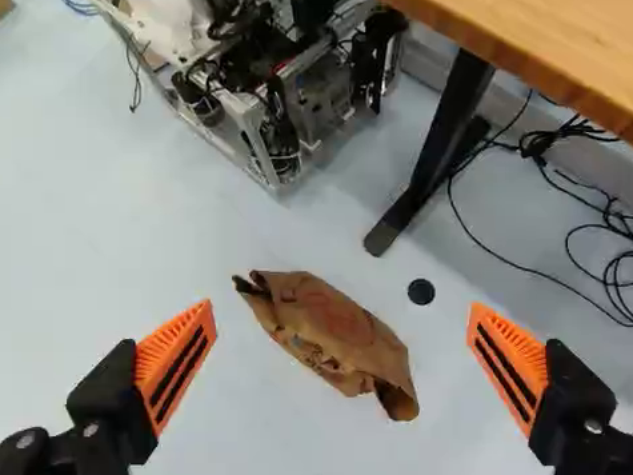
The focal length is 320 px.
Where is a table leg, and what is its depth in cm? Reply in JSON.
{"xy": [456, 131], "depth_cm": 62.1}
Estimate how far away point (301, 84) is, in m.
0.71
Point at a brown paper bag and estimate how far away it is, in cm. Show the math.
Pixel: (328, 331)
Endpoints: (251, 273), (416, 399)
Span in pixels = √((416 − 251)² + (399 − 273)²) = 208 px
Real span ≈ 35.1 cm
Depth = focal length × real span ÷ span in pixels = 320 × 35.1 ÷ 208 = 54.0 cm
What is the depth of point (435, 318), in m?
0.85
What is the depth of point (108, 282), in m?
0.87
